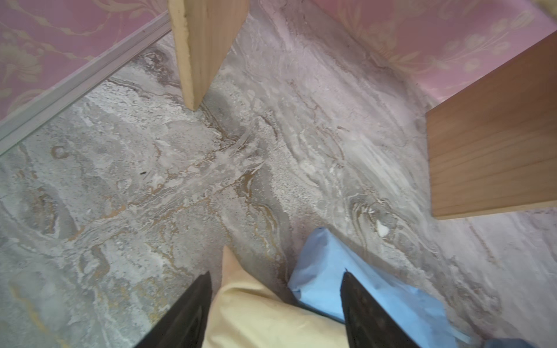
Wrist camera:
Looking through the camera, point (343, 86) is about 0.338 m away.
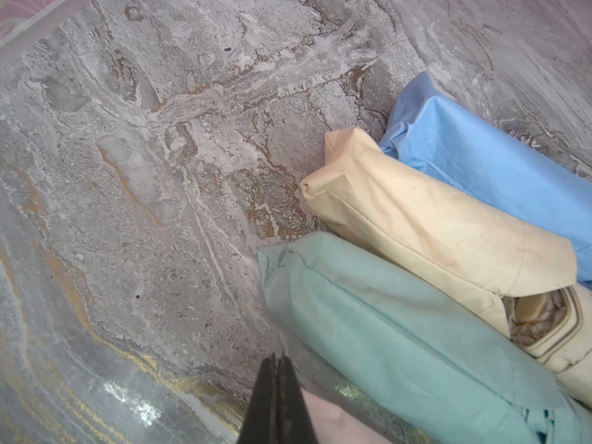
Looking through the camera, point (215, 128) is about 0.188 m away.
